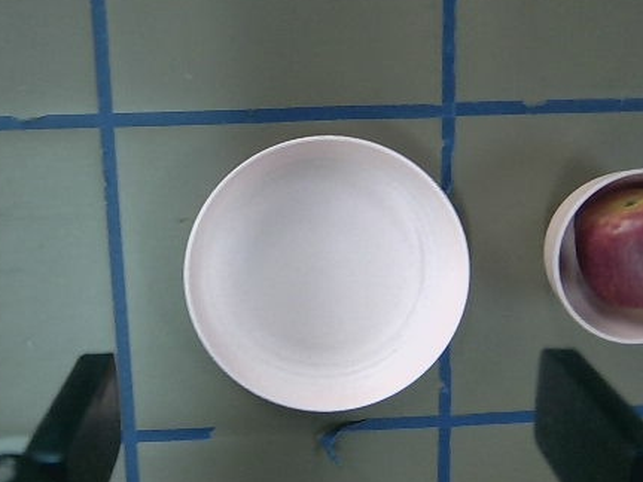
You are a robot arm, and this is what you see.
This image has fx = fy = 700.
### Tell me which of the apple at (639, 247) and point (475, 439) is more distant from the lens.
The farther one is point (475, 439).

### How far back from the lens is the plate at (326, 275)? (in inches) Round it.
Its depth is about 20 in.

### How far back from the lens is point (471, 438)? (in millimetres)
Maybe 558 mm.

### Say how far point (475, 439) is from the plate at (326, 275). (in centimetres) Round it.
It comes to 18 cm.

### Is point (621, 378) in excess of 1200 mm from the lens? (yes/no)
No.

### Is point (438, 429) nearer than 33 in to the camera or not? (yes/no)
Yes.

